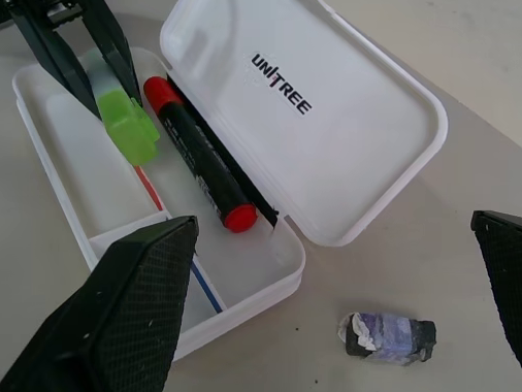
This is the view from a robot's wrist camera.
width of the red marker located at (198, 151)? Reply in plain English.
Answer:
Looks like 16 millimeters.
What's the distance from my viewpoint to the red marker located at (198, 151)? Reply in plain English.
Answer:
Approximately 210 millimeters.
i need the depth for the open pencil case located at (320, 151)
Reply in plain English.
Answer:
The open pencil case located at (320, 151) sits about 193 millimeters away.
